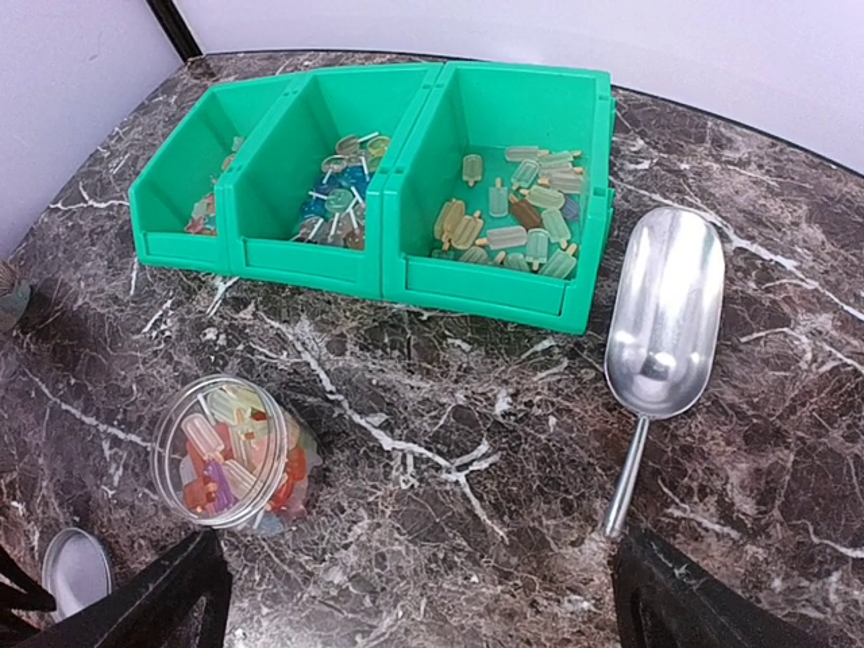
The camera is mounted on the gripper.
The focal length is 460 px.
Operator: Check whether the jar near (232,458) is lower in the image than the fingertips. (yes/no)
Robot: No.
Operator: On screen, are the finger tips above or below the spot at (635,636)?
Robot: In the photo, the finger tips are above the spot at (635,636).
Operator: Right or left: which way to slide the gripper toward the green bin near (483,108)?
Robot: Confirmed: right.
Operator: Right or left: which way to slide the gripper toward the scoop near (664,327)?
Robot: Confirmed: right.
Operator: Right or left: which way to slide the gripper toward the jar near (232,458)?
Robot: Confirmed: left.
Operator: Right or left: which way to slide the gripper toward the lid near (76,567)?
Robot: Confirmed: left.
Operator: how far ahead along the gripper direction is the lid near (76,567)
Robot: 8.8 centimeters along the approach axis.
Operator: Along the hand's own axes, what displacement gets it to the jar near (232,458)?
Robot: Move 9.9 centimeters left, 7.3 centimeters down and 10.9 centimeters forward.
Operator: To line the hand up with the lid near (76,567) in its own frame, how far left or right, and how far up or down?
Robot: To center the lid near (76,567) on the tool axis, the gripper moves 26.8 centimeters left and 19.5 centimeters down.
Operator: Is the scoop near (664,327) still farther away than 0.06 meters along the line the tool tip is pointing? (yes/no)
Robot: yes
